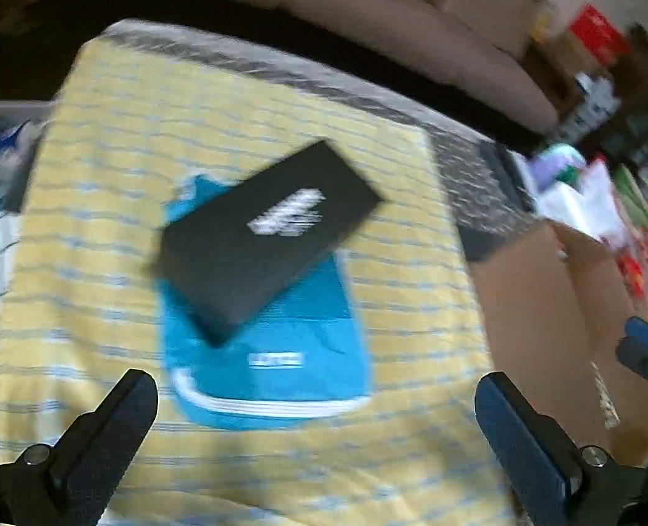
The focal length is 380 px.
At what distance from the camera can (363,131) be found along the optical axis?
21.18 inches

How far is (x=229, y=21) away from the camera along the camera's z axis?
2.854 feet

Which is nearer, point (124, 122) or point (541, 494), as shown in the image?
point (541, 494)

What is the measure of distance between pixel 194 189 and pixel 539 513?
1.114 ft

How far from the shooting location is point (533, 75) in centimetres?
147.1

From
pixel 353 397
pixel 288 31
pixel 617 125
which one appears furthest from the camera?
pixel 617 125

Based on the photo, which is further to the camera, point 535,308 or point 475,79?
point 475,79

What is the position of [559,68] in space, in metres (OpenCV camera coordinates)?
(1.097, -0.905, 1.361)

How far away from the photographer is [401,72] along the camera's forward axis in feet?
3.55

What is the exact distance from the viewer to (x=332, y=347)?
12.68 inches

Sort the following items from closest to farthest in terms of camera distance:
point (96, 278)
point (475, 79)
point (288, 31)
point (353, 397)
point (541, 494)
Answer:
point (541, 494)
point (96, 278)
point (353, 397)
point (288, 31)
point (475, 79)

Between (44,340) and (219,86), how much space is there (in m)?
0.37

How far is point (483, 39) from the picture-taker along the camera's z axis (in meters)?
1.38

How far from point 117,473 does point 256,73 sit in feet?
1.76

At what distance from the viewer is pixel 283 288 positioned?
264 millimetres

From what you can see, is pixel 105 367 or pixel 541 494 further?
pixel 105 367

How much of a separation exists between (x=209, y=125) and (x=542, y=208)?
0.66 m

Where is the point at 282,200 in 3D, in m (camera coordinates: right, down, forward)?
(-0.032, -0.048, 0.290)

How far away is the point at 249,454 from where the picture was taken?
0.27 meters

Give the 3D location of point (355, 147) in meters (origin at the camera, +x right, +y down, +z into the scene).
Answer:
(0.044, -0.159, 0.512)

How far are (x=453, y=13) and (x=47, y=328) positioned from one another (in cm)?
172.9

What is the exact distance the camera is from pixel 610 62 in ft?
5.12

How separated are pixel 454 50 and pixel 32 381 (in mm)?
1350
